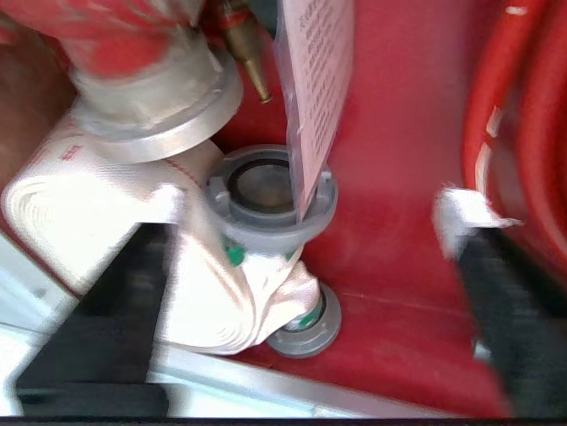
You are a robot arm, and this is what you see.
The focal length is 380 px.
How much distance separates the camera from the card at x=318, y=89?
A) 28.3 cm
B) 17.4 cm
B
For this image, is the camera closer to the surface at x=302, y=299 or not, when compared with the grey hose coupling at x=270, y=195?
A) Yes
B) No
B
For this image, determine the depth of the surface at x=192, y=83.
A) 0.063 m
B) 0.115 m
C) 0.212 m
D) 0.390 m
C
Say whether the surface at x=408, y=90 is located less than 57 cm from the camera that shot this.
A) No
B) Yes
B
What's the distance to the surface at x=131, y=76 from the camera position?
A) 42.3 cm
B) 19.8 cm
B
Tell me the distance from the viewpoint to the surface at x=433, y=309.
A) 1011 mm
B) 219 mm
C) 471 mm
C
